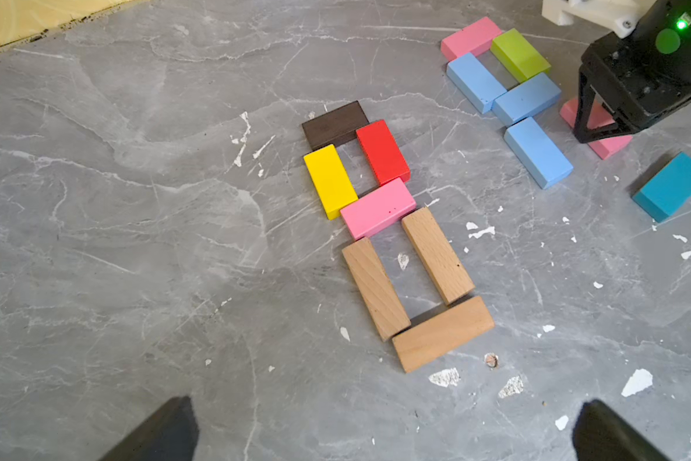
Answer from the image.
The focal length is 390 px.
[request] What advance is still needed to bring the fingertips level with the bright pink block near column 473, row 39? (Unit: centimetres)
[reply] 37 centimetres.
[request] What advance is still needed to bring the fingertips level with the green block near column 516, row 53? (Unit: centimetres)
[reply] 35 centimetres.
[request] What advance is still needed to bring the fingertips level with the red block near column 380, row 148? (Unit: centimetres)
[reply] 27 centimetres.
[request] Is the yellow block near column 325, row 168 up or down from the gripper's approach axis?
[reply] Down.
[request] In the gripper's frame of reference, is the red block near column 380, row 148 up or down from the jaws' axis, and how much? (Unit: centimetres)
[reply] Down 4 centimetres.
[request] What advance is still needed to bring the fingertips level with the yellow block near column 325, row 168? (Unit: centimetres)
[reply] 26 centimetres.
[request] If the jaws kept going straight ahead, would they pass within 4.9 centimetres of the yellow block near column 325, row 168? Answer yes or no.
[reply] No.
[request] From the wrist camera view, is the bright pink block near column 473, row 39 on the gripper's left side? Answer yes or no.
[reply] No.
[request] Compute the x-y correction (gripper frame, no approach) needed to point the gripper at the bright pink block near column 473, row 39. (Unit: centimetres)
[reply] Right 10 centimetres / up 4 centimetres.
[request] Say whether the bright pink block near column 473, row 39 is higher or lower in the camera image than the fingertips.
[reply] Higher.
